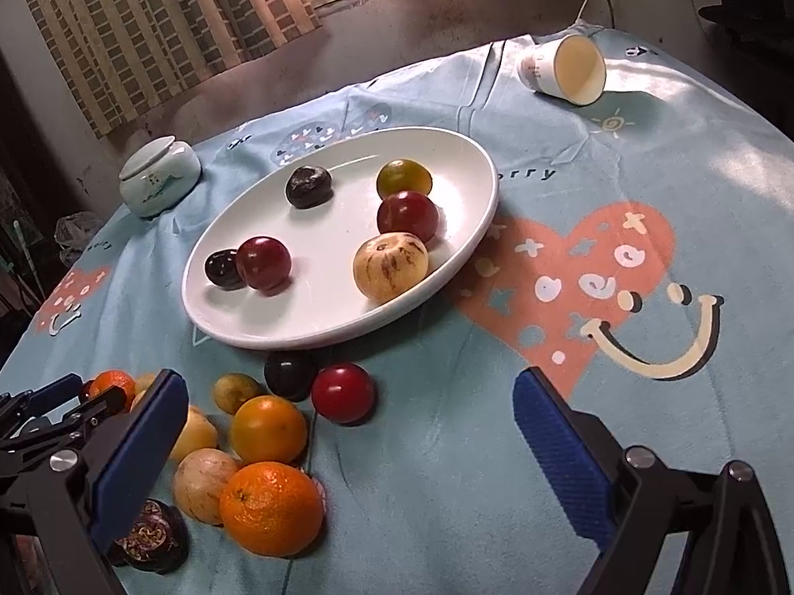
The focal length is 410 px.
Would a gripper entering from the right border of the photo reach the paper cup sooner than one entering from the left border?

Yes

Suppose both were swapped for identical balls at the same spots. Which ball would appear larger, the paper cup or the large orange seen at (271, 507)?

The large orange

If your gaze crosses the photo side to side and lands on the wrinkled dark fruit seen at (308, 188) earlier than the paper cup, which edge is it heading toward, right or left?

Right

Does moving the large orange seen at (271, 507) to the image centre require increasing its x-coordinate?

Yes

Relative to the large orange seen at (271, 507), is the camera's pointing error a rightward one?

Yes

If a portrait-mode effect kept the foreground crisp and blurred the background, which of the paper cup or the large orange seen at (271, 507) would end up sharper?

The large orange

